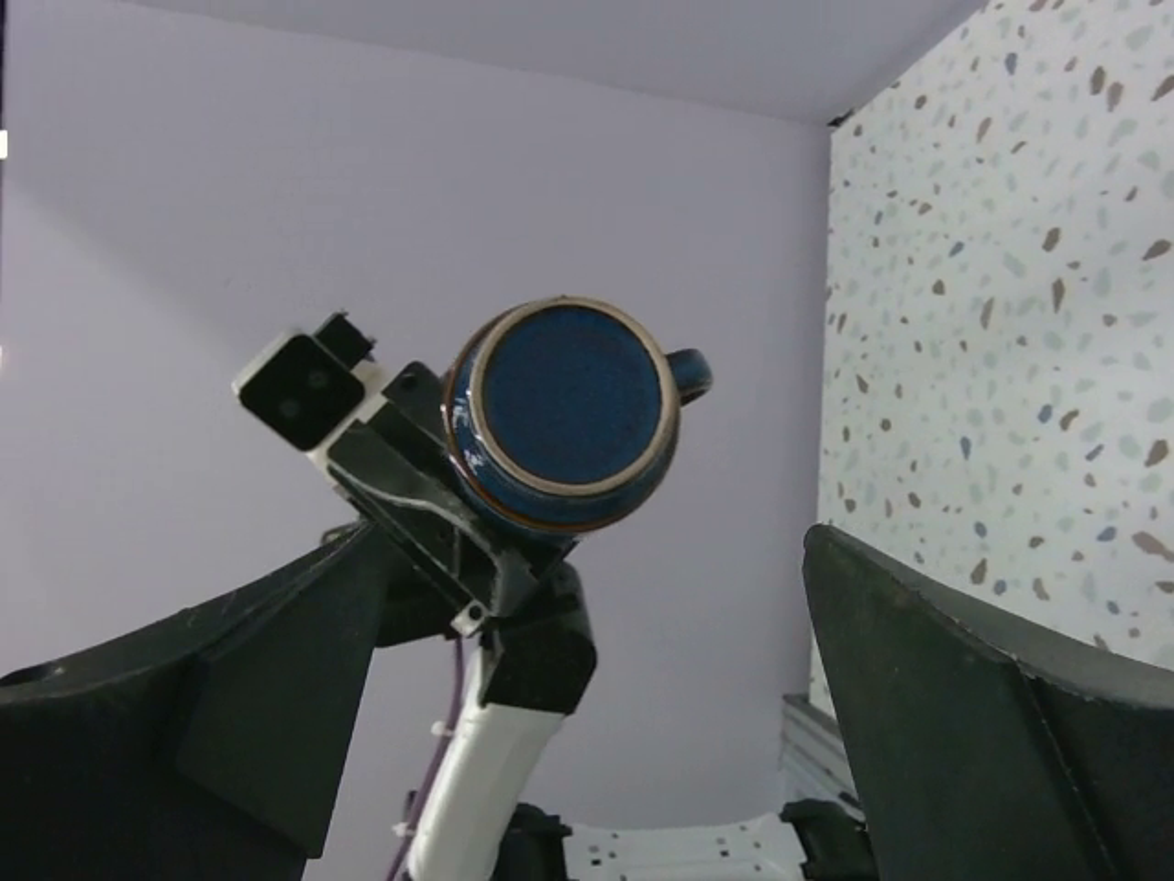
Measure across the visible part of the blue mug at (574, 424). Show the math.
True size ≈ 6.0 cm
Edges: (456, 362), (665, 473)
Size in the image = sqrt((665 - 456)^2 + (473 - 362)^2) = 237 px
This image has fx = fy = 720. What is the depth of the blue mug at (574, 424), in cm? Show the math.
Depth = focal length * true size / size in the image = 720 * 6.0 / 237 = 18.2 cm
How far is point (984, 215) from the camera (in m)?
0.63
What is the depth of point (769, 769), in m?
0.91
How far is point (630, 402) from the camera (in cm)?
17.8
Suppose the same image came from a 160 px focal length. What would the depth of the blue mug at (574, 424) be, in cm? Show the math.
Depth = focal length * true size / size in the image = 160 * 6.0 / 237 = 4.1 cm
